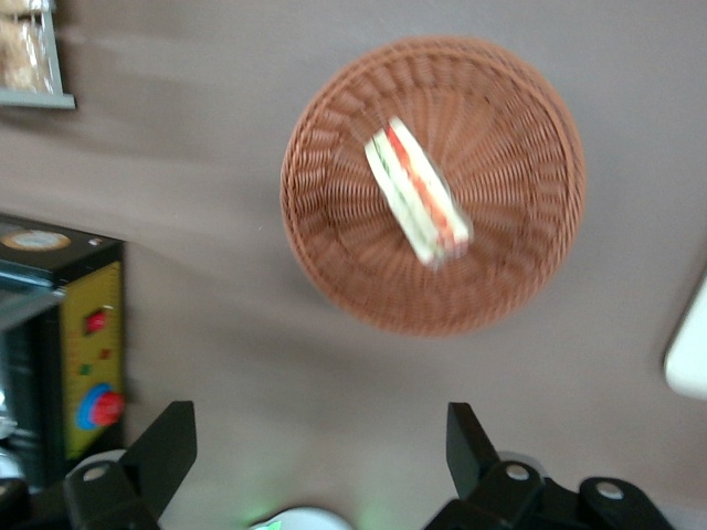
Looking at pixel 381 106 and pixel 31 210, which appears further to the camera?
pixel 31 210

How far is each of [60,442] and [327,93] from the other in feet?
1.628

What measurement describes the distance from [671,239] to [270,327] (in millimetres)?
470

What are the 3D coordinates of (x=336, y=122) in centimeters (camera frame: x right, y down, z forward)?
(-2.0, -14.9, 42.9)

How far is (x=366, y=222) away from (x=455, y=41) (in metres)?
0.196

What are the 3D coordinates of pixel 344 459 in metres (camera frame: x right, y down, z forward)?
(-0.018, 0.268, 0.606)

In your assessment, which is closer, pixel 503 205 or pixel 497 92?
pixel 497 92

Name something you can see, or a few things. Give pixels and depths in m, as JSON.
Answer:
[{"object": "tray", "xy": [689, 352], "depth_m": 0.494}, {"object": "basket", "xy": [330, 265], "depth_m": 0.473}, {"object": "sandwich", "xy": [419, 197], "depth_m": 0.373}]

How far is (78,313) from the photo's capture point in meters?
0.469

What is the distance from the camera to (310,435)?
23.55 inches

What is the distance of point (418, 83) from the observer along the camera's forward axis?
41.7 cm

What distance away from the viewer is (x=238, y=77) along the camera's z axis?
0.453 m

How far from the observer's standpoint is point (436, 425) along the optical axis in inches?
22.40

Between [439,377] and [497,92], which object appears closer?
[497,92]

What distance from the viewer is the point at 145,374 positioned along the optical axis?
0.595m

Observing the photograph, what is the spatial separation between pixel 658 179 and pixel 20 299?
0.641 m

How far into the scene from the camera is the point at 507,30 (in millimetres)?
410

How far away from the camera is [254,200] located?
496 mm
